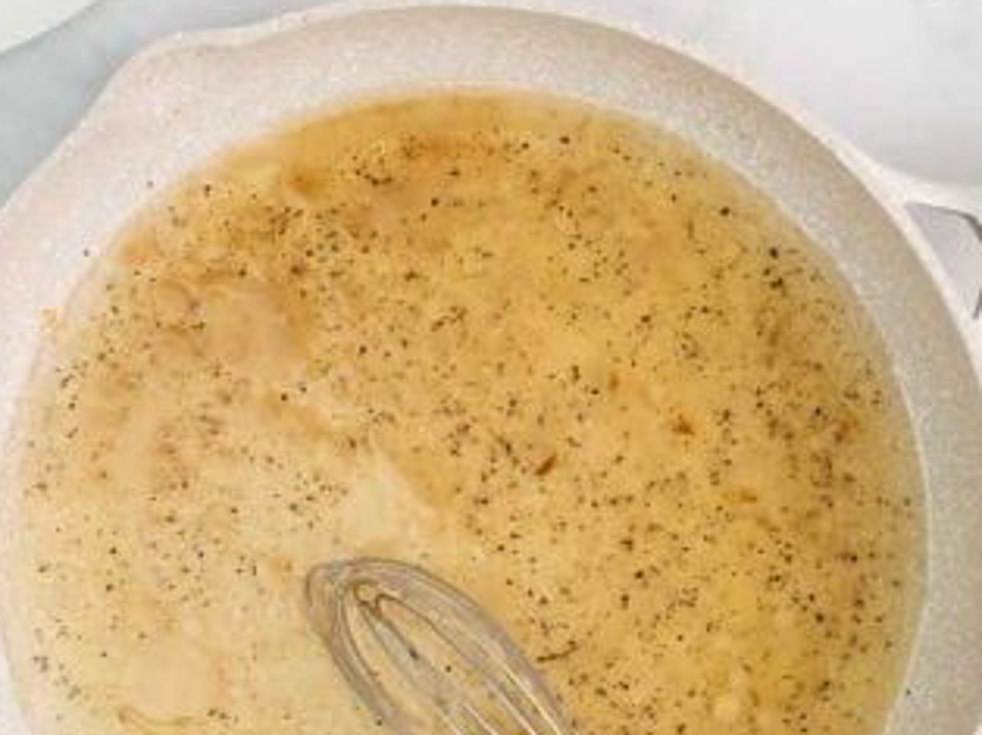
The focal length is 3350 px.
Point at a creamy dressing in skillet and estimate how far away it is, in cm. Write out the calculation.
Location: (495, 464)
Edges: (20, 683), (883, 370)
Size in the image = √((883 − 20)² + (683 − 370)²) = 918 px
Real size ≈ 23.3 cm
Depth = focal length × real size / size in the image = 3350 × 23.3 / 918 = 85.0 cm
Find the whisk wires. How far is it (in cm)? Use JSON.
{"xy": [470, 708], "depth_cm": 83.8}
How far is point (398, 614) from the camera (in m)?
0.854
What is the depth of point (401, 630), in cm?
85.2
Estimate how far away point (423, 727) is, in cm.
85.4
